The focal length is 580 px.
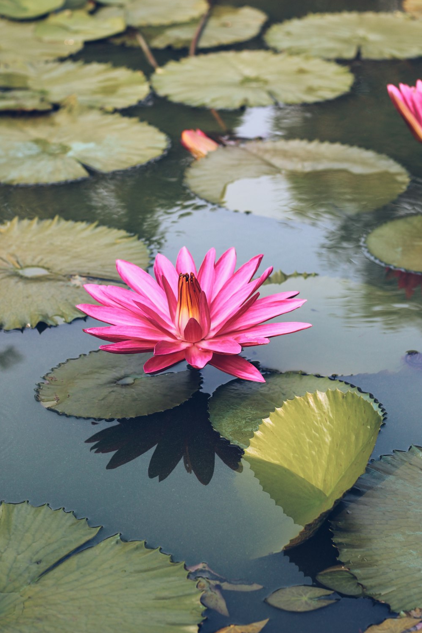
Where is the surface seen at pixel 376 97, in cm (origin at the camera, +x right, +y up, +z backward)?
(90, 119, -317)

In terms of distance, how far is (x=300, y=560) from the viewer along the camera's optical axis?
113cm

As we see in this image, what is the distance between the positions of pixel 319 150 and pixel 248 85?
0.86 metres

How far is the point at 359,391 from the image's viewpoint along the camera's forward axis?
1.45 meters

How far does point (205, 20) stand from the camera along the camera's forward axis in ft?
13.8

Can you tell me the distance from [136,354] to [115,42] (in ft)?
10.5

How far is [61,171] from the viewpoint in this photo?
8.32ft

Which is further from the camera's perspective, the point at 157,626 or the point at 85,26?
the point at 85,26

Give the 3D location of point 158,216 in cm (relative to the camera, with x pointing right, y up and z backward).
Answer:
(-21, 39, -228)

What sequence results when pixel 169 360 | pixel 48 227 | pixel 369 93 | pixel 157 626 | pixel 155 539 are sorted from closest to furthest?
pixel 157 626
pixel 155 539
pixel 169 360
pixel 48 227
pixel 369 93

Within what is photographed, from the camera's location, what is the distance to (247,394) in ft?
4.81

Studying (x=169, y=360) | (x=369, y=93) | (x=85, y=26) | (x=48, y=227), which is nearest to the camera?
(x=169, y=360)

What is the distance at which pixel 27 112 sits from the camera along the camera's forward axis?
9.88 ft

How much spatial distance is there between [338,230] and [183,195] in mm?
661

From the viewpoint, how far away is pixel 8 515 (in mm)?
1185

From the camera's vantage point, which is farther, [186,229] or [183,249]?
[186,229]

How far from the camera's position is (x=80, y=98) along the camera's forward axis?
3.14 m

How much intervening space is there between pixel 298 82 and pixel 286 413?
8.06 ft

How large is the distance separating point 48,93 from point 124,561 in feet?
9.15

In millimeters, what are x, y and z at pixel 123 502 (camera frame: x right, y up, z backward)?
(-187, -397, -1246)

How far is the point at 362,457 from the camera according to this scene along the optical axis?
1.18 meters

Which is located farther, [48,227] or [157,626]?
[48,227]

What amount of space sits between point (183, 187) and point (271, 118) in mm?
815
